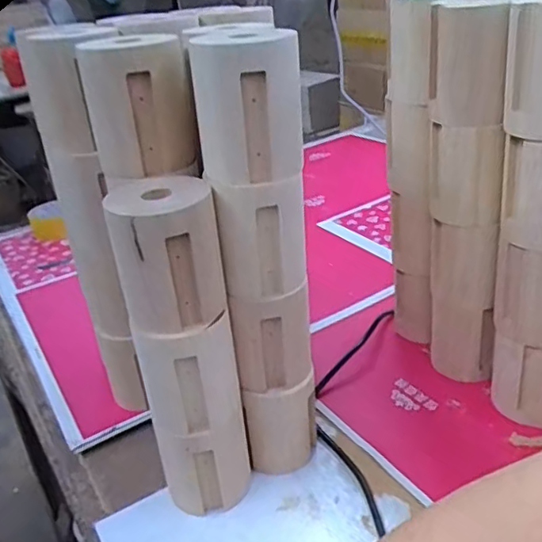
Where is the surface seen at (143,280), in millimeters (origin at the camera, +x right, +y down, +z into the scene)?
(-95, 7, 427)

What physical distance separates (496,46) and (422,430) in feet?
1.247

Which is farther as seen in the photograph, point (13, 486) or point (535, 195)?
point (13, 486)

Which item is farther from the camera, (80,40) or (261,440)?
(261,440)

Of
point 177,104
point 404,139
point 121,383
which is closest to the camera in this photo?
point 177,104

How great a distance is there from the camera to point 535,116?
0.460 meters

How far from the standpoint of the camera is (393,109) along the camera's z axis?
606 mm

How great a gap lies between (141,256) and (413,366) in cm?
39.7

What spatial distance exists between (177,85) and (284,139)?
0.104m

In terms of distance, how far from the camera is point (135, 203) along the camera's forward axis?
17.12 inches

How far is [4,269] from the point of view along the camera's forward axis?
3.471 feet

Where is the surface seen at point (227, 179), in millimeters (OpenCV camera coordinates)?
(-33, -71, 445)

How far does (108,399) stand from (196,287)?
0.332m

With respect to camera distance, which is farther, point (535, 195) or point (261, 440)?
point (261, 440)

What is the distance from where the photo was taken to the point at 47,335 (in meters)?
0.837

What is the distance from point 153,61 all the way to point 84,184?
0.158 meters

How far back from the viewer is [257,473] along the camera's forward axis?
56.0 cm

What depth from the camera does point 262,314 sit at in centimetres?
48.1

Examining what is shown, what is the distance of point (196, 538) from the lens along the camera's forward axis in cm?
51.4

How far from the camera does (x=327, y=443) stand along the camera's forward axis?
59.1cm

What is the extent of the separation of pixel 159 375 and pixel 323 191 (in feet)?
2.723

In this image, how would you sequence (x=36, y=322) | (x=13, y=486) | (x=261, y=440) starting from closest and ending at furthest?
1. (x=261, y=440)
2. (x=36, y=322)
3. (x=13, y=486)

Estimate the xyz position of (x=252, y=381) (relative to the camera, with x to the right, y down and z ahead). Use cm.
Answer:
(-1.6, 9.8, 51.0)
